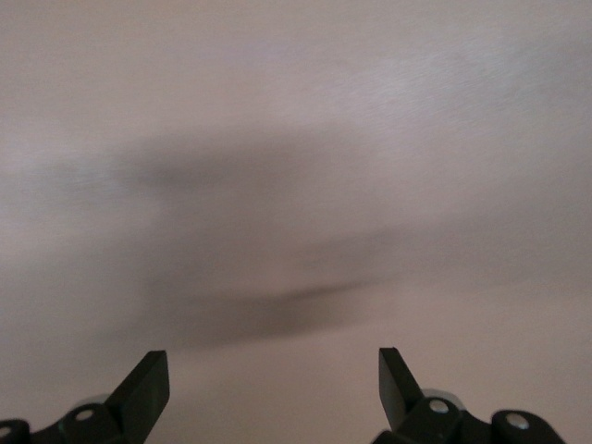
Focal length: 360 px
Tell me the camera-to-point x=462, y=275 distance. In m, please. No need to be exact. 0.22 metres from the camera.
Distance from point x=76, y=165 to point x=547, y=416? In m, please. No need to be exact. My estimate is 0.34 metres.
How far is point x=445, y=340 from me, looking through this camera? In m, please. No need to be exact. The depth is 0.23 metres.
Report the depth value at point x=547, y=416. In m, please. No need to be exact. About 0.24 metres from the camera.
